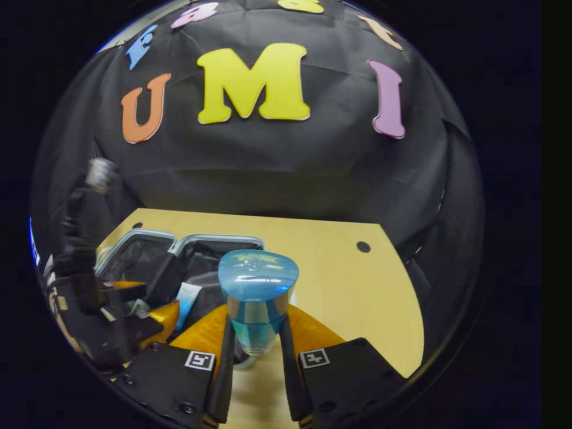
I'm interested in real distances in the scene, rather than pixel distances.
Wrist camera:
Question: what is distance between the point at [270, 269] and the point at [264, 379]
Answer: 0.322 meters

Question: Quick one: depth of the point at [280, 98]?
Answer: Somewhere near 0.515 meters.

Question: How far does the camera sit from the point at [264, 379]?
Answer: It's about 0.221 meters away.

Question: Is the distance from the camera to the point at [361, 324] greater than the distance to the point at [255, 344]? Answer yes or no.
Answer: Yes.

